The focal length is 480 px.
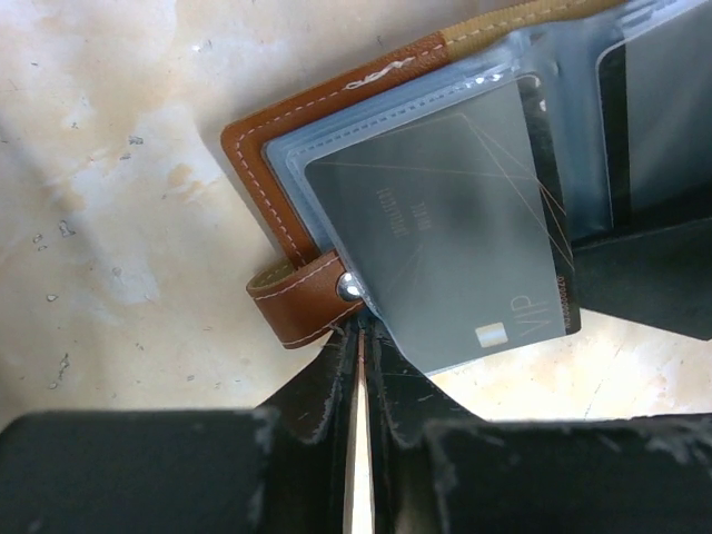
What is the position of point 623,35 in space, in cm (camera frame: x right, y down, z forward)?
(6.5, -5.6, 11.4)

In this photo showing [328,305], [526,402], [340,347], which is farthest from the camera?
[526,402]

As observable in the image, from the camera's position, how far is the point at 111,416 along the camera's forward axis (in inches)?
1.34

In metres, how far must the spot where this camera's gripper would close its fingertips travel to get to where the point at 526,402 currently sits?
0.087

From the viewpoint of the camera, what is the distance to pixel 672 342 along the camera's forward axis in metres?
0.209

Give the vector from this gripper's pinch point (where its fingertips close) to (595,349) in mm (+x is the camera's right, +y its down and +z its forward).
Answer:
(97, 15, 46)

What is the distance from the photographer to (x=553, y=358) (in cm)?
18.9

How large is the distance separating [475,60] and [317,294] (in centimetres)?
7.2

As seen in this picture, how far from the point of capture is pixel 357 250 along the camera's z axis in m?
0.135

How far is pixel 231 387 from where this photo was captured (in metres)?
0.149

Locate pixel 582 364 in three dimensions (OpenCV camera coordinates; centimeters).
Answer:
(9.3, 4.0, 19.5)

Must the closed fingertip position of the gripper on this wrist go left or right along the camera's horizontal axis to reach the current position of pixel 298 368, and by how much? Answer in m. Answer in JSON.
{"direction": "left", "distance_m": 0.020}

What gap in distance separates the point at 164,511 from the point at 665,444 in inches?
1.30

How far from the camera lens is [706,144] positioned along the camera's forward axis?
12.2cm

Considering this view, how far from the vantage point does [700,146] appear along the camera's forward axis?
12.3 cm

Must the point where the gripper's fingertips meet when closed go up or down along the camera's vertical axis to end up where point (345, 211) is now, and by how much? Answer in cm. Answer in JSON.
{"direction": "up", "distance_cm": 3.4}

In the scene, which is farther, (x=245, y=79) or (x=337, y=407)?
(x=245, y=79)

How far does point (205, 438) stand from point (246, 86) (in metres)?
0.109

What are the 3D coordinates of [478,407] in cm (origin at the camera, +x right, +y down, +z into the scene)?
(4.7, 5.4, 18.5)

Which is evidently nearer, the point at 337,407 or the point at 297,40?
the point at 337,407

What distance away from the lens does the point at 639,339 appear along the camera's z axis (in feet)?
0.661

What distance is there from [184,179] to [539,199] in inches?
3.68

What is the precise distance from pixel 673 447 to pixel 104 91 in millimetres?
128

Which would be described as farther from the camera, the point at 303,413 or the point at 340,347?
the point at 340,347

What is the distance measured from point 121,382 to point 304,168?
0.081 metres

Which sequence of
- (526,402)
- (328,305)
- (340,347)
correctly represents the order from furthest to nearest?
(526,402), (328,305), (340,347)

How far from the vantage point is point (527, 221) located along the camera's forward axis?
0.421ft
